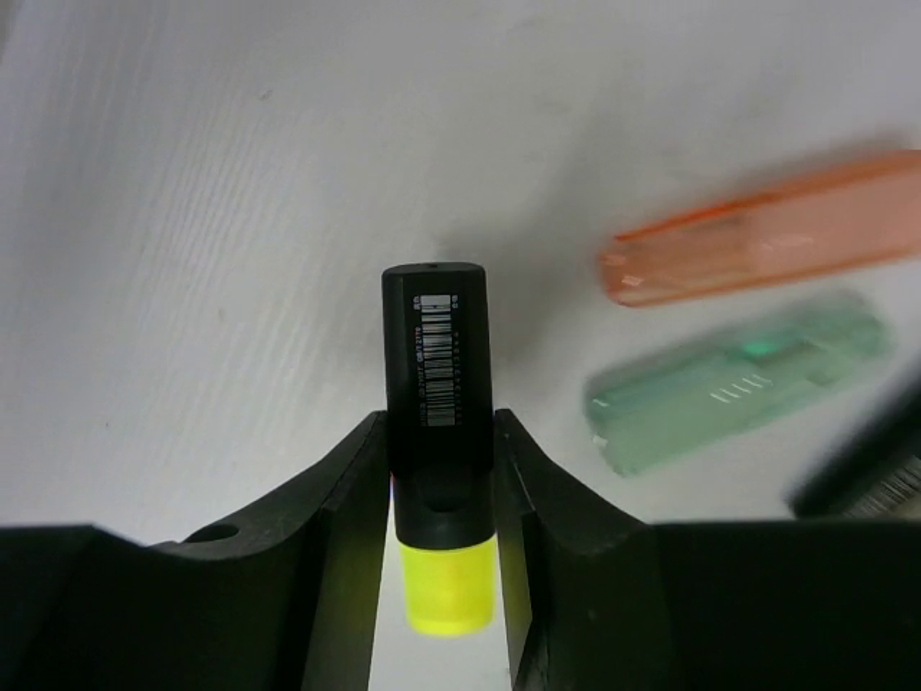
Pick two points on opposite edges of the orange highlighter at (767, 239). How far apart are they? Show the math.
Actual size ≈ 2.4 cm
Edge pixels: (755, 194), (780, 283)
Apparent size = √((780 - 755)² + (283 - 194)²) = 92 px
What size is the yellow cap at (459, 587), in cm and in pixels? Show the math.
Actual size ≈ 2.1 cm
Edge pixels: (405, 592), (492, 585)
Apparent size = √((492 - 405)² + (592 - 585)²) = 87 px
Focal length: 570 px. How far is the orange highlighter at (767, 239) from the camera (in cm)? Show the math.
Distance = focal length × actual size / apparent size = 570 × 2.4 / 92 = 14.9 cm
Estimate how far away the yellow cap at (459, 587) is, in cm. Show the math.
Distance = focal length × actual size / apparent size = 570 × 2.1 / 87 = 13.8 cm
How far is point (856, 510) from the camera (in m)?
0.172
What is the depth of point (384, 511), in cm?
12.0
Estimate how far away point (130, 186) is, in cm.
14.7
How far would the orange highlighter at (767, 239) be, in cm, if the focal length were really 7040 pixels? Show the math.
Distance = focal length × actual size / apparent size = 7040 × 2.4 / 92 = 183.7 cm
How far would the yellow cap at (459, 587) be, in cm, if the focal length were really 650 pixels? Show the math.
Distance = focal length × actual size / apparent size = 650 × 2.1 / 87 = 15.7 cm
